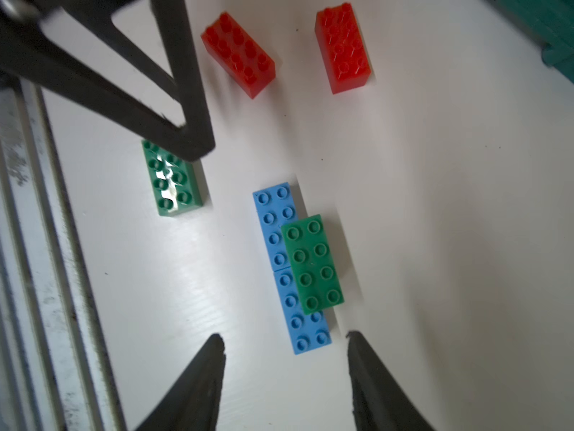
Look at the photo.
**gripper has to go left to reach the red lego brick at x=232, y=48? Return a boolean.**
True

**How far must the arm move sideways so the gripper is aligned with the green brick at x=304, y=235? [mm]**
Right: 17 mm

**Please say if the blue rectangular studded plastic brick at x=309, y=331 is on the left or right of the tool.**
Right

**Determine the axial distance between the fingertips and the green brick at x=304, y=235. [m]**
0.095 m

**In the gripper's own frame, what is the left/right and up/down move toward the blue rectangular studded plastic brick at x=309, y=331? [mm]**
Right: 22 mm and down: 76 mm

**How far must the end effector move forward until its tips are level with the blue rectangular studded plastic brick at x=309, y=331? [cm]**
6.9 cm

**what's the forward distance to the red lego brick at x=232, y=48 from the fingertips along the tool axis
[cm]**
16.6 cm

